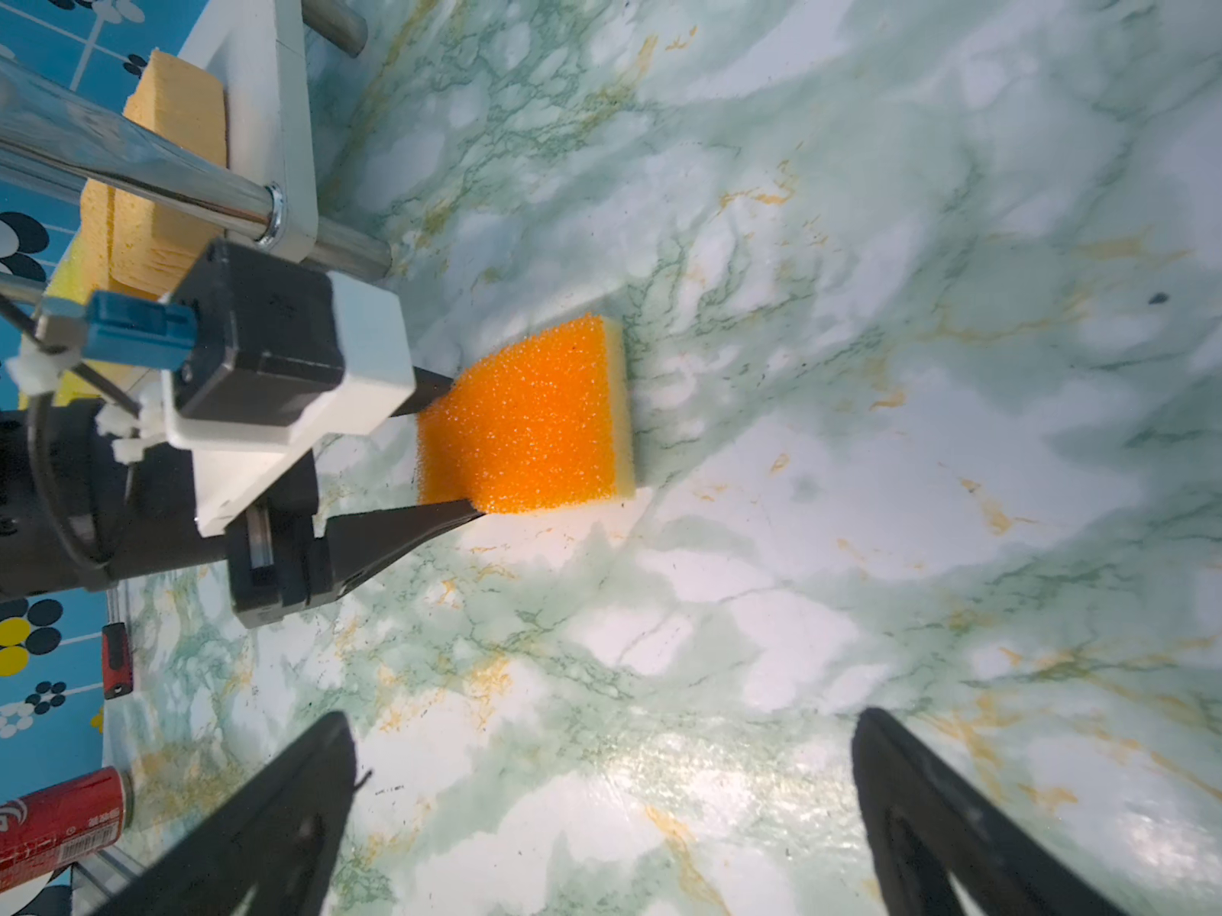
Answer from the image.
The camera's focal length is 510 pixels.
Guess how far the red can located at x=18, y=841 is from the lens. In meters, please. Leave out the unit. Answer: 0.432
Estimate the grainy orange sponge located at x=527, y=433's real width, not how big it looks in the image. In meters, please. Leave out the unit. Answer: 0.067
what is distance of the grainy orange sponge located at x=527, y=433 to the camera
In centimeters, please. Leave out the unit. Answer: 21.4
